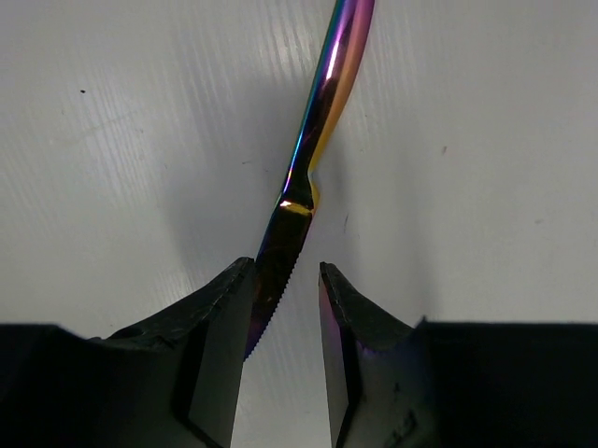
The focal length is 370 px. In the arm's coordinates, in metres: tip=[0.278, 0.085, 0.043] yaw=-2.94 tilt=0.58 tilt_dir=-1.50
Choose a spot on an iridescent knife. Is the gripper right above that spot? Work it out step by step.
Iridescent knife: pixel (341, 55)
Spot straight below the gripper: (281, 244)
Offset right in the image ≈ 0.026 m
Offset up in the image ≈ 0.083 m
Image right, in the arm's axes = (cos(yaw), sin(yaw)) = (cos(-2.94), sin(-2.94)) = (-0.980, -0.200)
Image up, in the arm's axes = (-sin(yaw), cos(yaw)) = (0.200, -0.980)
Move = offset right × image right + offset up × image up = 0.026 × (-0.980, -0.200) + 0.083 × (0.200, -0.980) = (-0.009, -0.087) m
Goal = tip + move = (0.278, 0.085) + (-0.009, -0.087) = (0.269, -0.002) m
Length of the move = √((-0.009)² + (-0.087)²) = 0.087 m
Lined up (within 0.02 m)? 0.087 ≥ 0.02, so no
